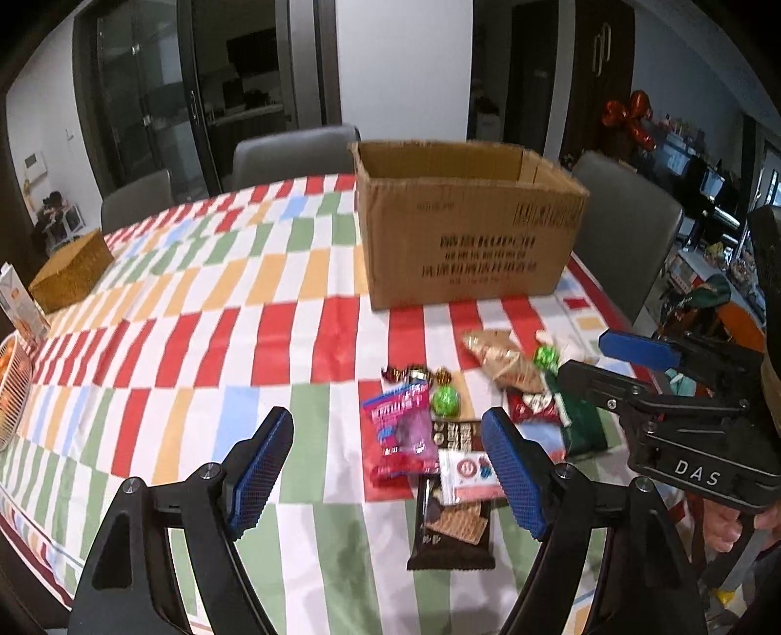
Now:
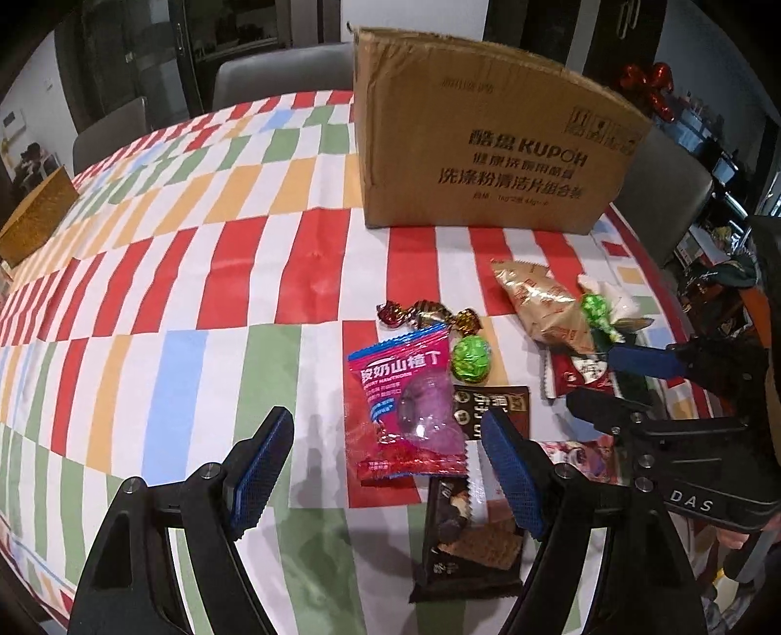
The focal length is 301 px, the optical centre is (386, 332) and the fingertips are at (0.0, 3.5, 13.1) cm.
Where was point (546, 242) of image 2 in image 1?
[512, 307]
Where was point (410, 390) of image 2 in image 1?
[403, 422]
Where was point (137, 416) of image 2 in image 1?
[203, 451]
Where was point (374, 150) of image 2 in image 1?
[374, 256]
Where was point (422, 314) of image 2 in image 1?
[411, 373]
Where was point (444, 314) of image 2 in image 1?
[426, 373]
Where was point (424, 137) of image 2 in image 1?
[408, 246]
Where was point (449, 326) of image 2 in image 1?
[430, 380]
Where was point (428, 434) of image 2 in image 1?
[416, 450]
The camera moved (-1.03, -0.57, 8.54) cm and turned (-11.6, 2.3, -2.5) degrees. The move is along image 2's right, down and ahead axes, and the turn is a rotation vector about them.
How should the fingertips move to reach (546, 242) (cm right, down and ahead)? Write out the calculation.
Same point in image 1: (512, 307)
Lens distortion: too large to triangulate
Depth by eye ~ 24.0 cm
Right of the camera ~ 14.7 cm
Down from the camera ~ -8.3 cm
Offset = (right, down, depth) - fingertips = (14.7, -8.3, 24.0) - (0.0, 3.5, 13.1) = (14.7, -11.8, 10.9) cm
Would the fingertips close on that exact spot? no
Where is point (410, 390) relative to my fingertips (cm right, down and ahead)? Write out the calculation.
Same point in image 1: (403, 422)
Lens distortion: too large to triangulate
Depth by eye ~ 14.2 cm
Right of the camera = (x - centre x) * depth / focal length = (410 - 386) * 14.2 / 301 = 1.1 cm
Down from the camera = (y - centre y) * depth / focal length = (390 - 332) * 14.2 / 301 = 2.7 cm
Offset = (right, down, depth) - fingertips = (1.1, 2.7, 14.2) - (0.0, 3.5, 13.1) = (1.1, -0.8, 1.1) cm
Would the fingertips close on that exact spot? maybe
